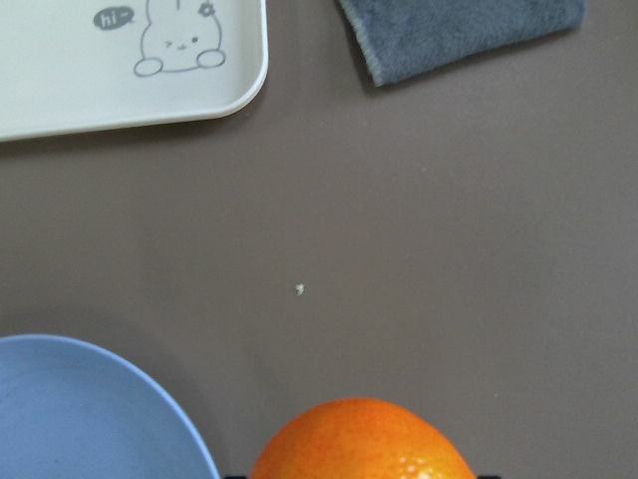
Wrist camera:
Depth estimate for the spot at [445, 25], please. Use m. That's 0.255 m.
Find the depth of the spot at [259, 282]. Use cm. Around 26.7 cm.
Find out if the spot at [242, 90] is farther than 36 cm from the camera No.
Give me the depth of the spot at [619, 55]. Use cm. 25.3 cm from the camera.
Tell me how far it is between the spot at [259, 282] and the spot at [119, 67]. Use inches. 6.6 in or so.
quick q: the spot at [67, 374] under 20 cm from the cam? No.
